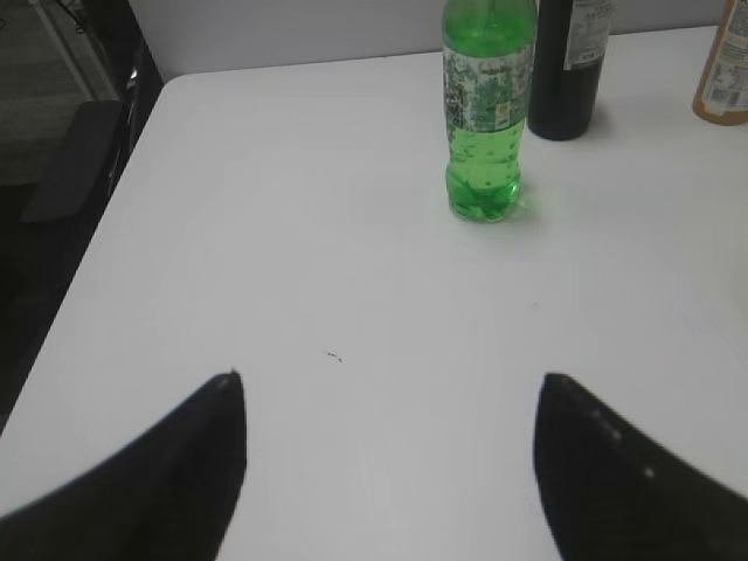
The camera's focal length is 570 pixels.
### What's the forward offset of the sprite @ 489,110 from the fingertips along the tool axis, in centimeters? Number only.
29.6

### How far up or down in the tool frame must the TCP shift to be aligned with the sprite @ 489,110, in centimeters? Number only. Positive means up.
3.4

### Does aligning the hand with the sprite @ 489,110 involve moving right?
Yes

